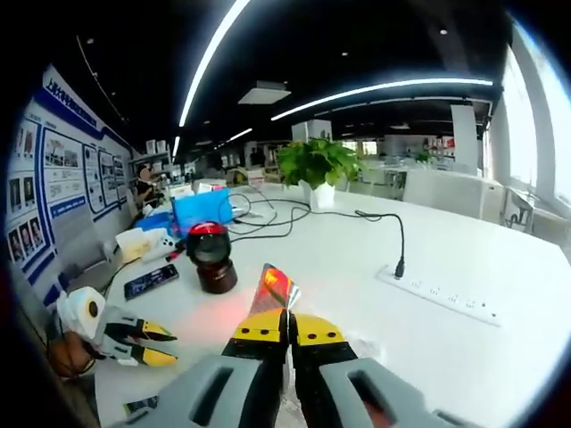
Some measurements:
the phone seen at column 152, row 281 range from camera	0.3 m
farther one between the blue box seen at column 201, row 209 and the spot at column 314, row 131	the spot at column 314, row 131
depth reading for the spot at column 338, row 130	5.0 m
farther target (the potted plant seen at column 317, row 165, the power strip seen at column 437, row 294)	the potted plant
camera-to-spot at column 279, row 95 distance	3.5 m
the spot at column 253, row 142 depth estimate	5.4 m
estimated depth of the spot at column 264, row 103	4.1 m
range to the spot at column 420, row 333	0.2 m
